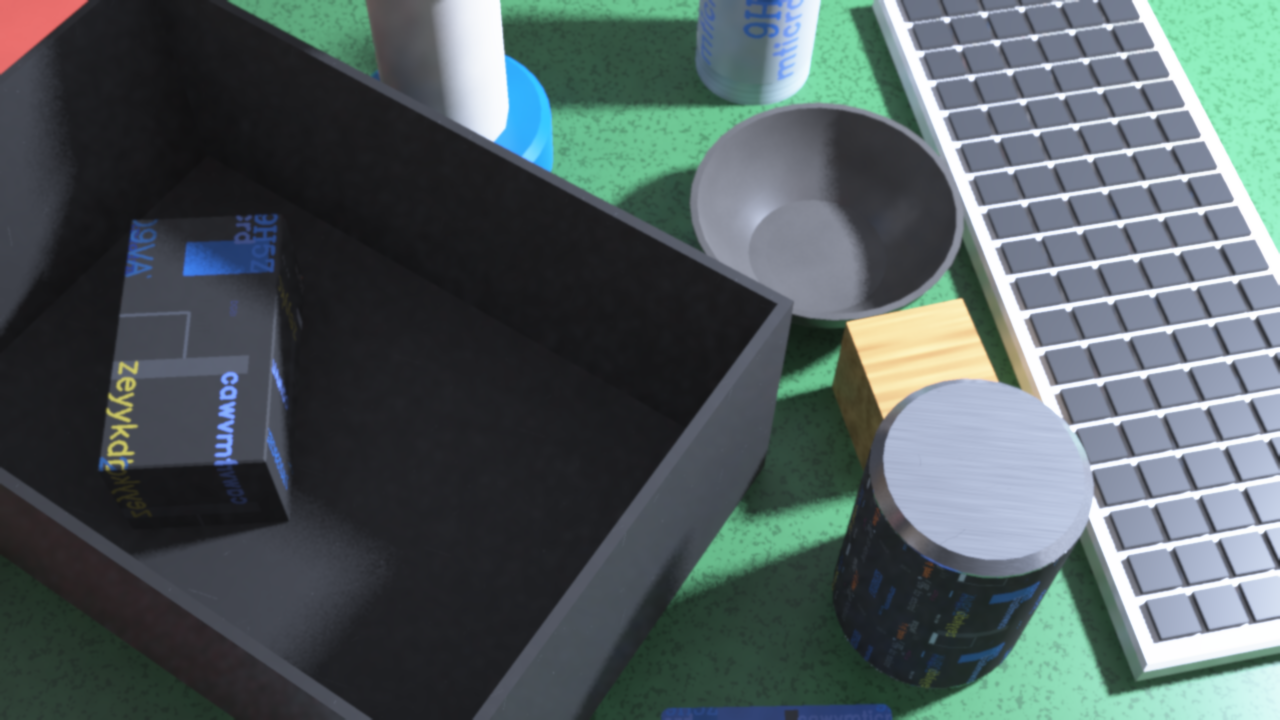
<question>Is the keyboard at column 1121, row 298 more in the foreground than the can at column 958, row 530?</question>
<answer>No.</answer>
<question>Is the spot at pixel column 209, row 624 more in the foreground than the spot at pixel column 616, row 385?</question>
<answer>Yes.</answer>
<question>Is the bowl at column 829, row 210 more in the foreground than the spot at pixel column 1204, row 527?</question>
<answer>No.</answer>
